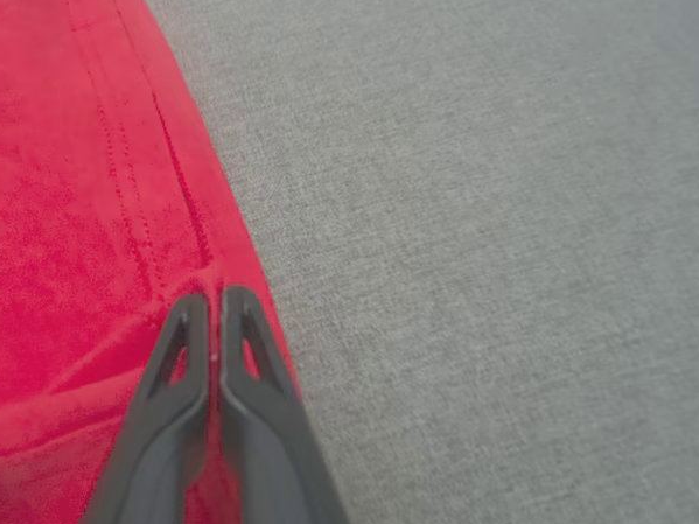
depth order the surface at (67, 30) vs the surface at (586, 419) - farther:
the surface at (67, 30)
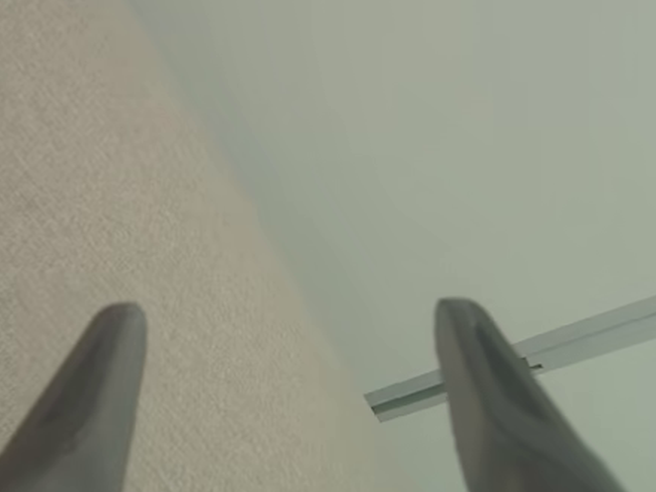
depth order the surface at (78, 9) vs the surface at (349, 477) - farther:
the surface at (349, 477)
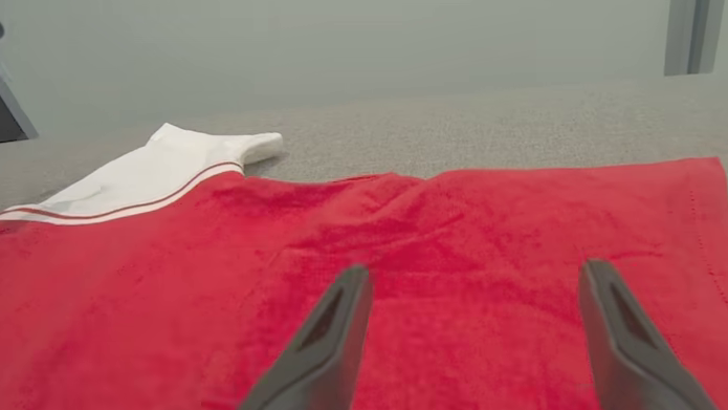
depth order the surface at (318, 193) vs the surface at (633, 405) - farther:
the surface at (318, 193)
